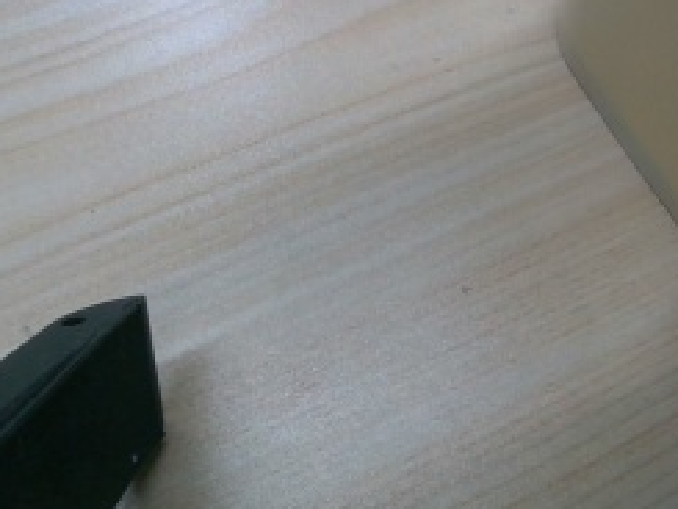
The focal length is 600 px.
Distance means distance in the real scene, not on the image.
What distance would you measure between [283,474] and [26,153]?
0.083m

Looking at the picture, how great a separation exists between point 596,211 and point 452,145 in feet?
0.102

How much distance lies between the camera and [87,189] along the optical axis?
0.401ft

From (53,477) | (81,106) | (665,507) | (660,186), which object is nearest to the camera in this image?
(53,477)

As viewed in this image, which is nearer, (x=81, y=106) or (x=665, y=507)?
(x=665, y=507)

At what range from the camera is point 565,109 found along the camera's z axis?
122 millimetres

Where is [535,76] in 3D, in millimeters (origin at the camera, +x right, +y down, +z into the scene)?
(42, -38, 126)

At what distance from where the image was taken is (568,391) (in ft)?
0.314

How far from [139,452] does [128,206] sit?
50 millimetres

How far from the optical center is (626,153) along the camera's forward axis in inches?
4.55

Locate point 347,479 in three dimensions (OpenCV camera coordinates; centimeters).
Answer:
(0.1, 3.5, 9.3)

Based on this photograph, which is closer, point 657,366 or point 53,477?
point 53,477

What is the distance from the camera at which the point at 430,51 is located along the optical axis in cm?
13.2

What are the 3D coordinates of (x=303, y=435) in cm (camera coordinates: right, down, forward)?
(-0.6, 2.9, 9.7)

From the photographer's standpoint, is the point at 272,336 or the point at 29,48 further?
the point at 29,48

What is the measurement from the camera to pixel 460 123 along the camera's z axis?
122 millimetres

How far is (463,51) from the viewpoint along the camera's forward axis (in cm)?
13.1

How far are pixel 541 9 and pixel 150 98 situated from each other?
0.088 meters

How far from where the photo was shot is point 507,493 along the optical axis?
0.294 feet

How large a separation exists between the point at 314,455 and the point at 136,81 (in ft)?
0.288

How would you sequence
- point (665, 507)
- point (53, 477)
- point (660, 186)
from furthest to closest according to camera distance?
point (660, 186) > point (665, 507) > point (53, 477)

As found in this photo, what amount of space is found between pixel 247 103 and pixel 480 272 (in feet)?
0.198

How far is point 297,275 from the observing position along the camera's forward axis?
11.0cm
